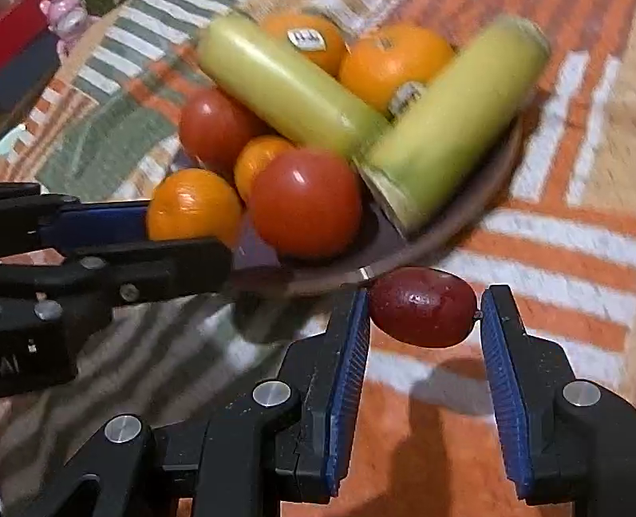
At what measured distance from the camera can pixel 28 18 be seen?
88.2 centimetres

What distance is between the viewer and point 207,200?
0.161m

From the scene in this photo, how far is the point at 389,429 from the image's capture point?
6.40 inches

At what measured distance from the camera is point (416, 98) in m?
0.214

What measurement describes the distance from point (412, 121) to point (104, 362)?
183 millimetres

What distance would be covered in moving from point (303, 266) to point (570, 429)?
145mm

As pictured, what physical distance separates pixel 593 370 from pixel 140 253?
15.0 centimetres

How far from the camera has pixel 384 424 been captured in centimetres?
16.5

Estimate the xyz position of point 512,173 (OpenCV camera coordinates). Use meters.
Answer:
(0.086, -0.037, 0.204)

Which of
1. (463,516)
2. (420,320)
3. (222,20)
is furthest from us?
(222,20)

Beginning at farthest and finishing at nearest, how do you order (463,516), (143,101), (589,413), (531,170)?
(143,101)
(531,170)
(463,516)
(589,413)

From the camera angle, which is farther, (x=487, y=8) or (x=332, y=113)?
(x=487, y=8)

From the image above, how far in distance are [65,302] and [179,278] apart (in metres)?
0.041

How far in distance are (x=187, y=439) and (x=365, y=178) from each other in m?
0.136

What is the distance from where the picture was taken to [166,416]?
0.191 m

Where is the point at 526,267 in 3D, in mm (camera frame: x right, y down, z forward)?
(78, 5, 175)

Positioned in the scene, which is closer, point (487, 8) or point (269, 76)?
point (269, 76)

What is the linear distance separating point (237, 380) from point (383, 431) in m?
0.064

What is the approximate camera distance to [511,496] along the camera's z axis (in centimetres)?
13.3

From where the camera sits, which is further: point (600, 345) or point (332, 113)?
point (332, 113)

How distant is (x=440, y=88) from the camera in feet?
0.638

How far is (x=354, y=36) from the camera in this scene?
0.322m

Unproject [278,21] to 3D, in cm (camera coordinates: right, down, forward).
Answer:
(-2.7, -13.4, 26.0)
